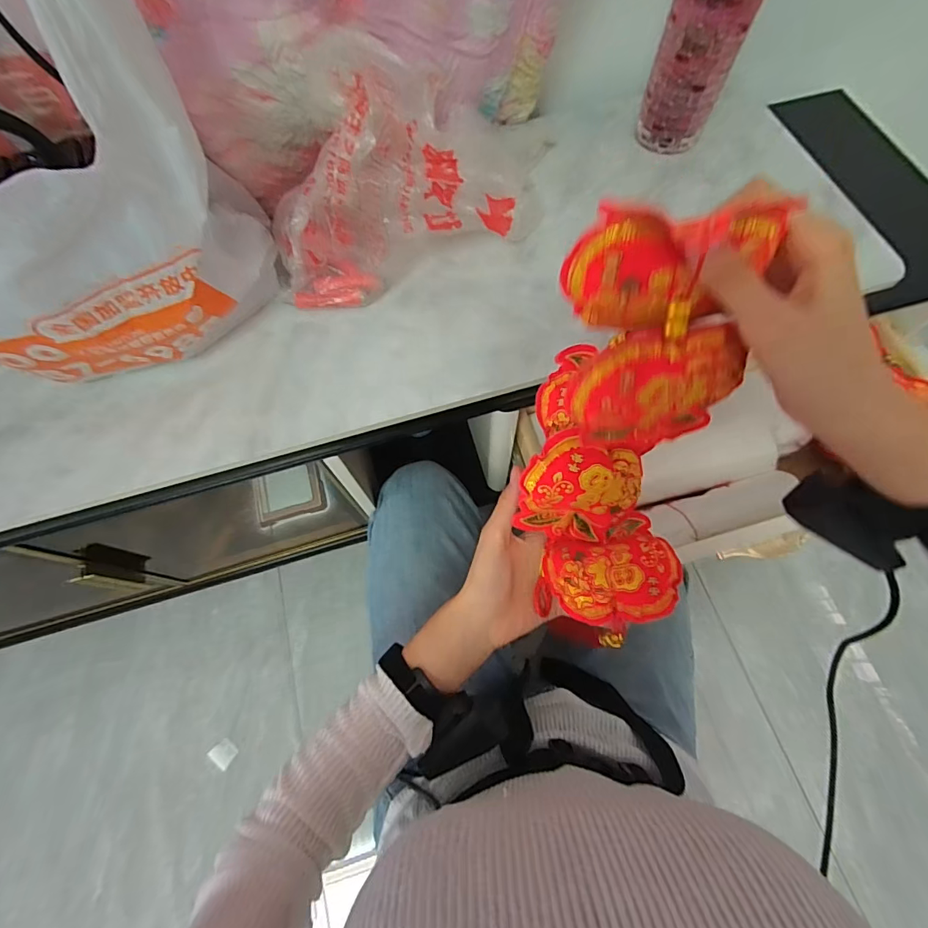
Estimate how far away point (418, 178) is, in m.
0.340
